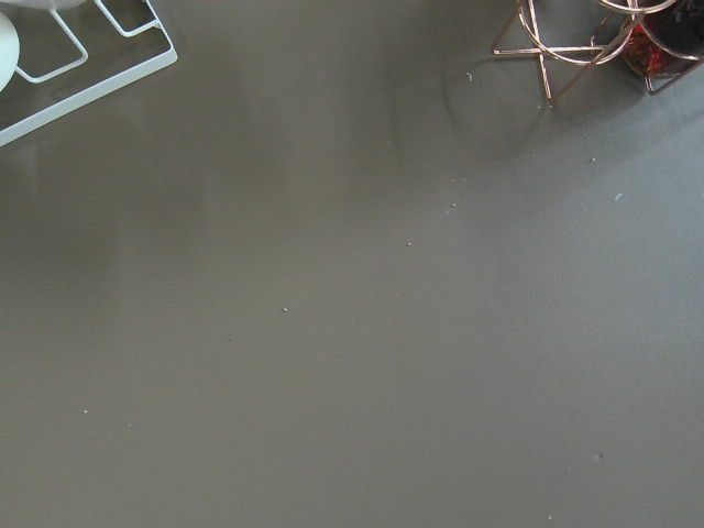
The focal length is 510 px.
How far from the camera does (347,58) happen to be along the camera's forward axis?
0.40 metres

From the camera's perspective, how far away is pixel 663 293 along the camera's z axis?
1.287 ft

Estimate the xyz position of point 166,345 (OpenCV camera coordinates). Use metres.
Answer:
(-0.128, 0.054, 0.351)

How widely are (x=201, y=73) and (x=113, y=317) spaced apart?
0.19 metres

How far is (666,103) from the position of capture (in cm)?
41.8

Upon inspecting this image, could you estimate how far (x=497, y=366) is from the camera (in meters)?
0.37

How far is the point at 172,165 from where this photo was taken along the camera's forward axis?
1.215 feet

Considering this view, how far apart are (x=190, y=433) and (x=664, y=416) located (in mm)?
341

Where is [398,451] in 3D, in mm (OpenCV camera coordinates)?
(32, 128, 356)

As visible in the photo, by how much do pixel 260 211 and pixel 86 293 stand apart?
0.13m

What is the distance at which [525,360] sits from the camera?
37.4cm

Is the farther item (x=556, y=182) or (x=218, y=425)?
(x=556, y=182)

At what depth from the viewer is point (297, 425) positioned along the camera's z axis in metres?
0.35

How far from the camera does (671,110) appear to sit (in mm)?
417

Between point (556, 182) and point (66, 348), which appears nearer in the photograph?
point (66, 348)

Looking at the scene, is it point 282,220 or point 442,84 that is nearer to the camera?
point 282,220

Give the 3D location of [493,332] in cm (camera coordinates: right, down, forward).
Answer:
(10.3, 4.8, 37.5)

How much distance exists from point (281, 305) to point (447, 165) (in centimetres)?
16.4

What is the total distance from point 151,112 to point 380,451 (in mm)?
294

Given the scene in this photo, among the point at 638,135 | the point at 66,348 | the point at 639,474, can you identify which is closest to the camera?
the point at 66,348

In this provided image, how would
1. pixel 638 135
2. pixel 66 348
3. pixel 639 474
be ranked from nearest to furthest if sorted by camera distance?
pixel 66 348 → pixel 639 474 → pixel 638 135

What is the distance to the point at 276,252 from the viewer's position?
368mm

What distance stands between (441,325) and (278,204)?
0.15m
